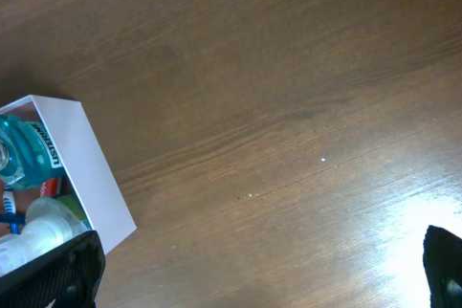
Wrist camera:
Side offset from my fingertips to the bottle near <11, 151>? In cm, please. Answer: For the bottle near <11, 151>: 22.4 centimetres to the left.
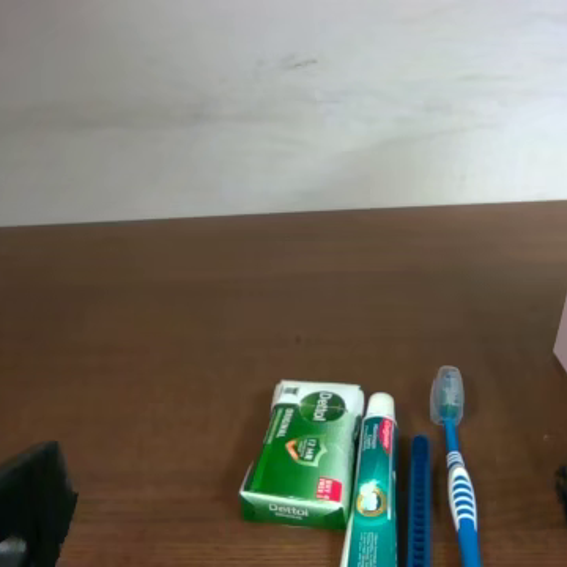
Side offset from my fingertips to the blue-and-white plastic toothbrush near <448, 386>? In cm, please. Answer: For the blue-and-white plastic toothbrush near <448, 386>: 8.1 centimetres to the right.
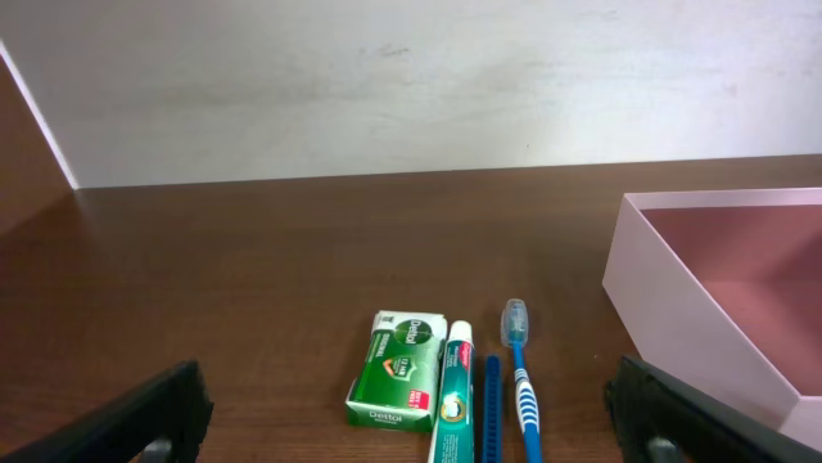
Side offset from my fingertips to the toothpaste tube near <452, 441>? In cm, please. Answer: For the toothpaste tube near <452, 441>: 2.5 centimetres to the right.
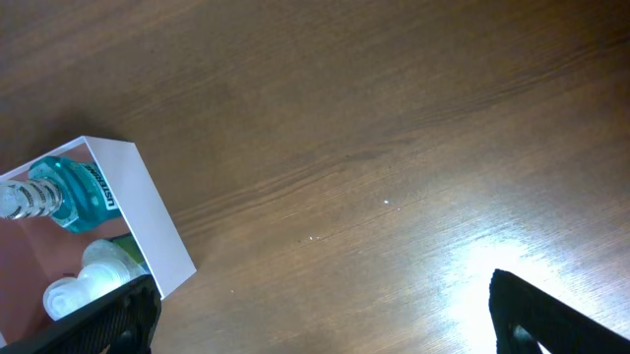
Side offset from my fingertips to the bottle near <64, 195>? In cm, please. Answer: For the bottle near <64, 195>: 22.5 centimetres to the left.
